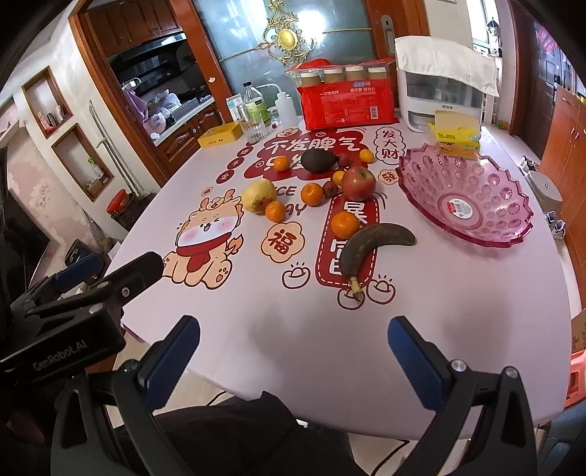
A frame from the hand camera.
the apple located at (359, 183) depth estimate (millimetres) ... 370
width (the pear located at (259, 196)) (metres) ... 0.07
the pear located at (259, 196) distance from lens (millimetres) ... 410
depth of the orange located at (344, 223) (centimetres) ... 35
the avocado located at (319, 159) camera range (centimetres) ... 46
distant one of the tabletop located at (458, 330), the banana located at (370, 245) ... banana
